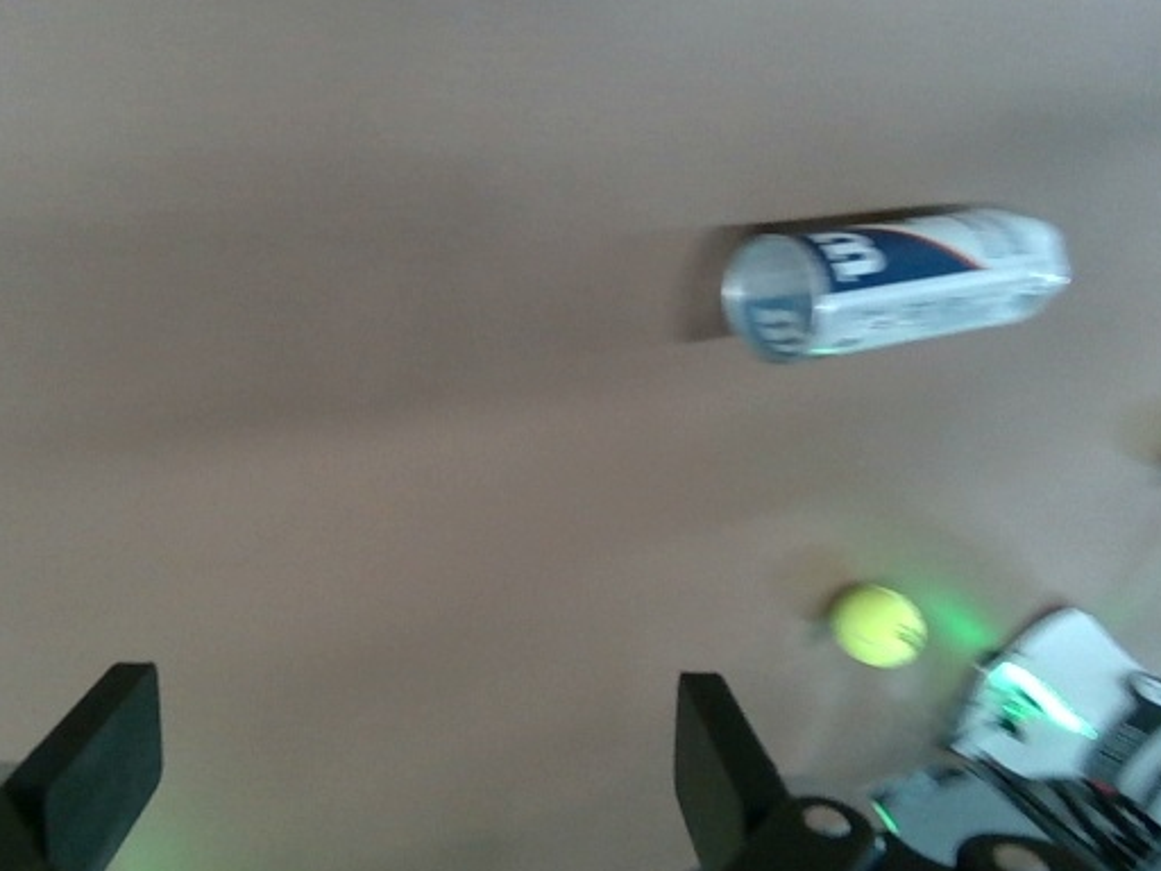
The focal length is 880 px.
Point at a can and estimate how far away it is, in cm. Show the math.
Location: (883, 282)
Endpoints: (888, 221), (901, 340)
Size in pixels = sqrt((901 - 888)^2 + (340 - 221)^2) = 120 px
Actual size: about 7.3 cm
Depth = focal length * actual size / size in pixels = 880 * 7.3 / 120 = 53.5 cm
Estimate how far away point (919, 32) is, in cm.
49.7
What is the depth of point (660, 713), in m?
0.736
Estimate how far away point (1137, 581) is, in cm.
103.1
